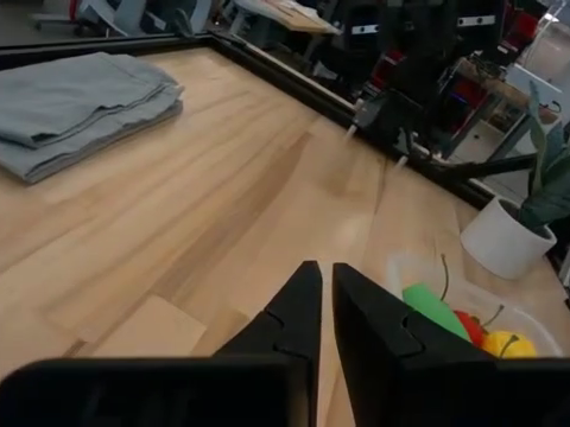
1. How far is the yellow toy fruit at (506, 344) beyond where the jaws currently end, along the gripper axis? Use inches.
Estimated 6.2 in.
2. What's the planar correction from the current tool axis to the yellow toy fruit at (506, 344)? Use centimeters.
The gripper should go 16.2 cm to the right and 14.5 cm down.
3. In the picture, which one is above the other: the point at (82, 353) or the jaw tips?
In the picture, the jaw tips are above the point at (82, 353).
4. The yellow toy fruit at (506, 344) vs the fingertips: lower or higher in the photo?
The yellow toy fruit at (506, 344) is lower in the photo.
